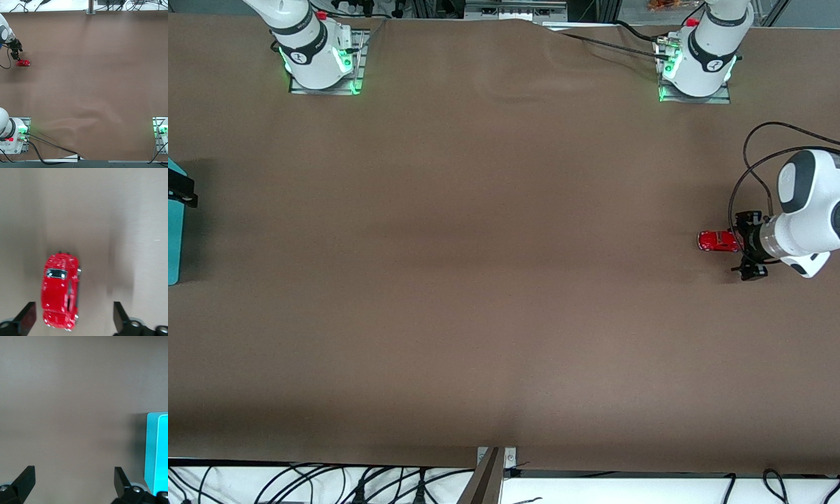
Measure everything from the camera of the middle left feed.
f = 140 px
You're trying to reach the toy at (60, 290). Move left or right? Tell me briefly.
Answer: From the hand's current position, the toy at (60, 290) is to the left.
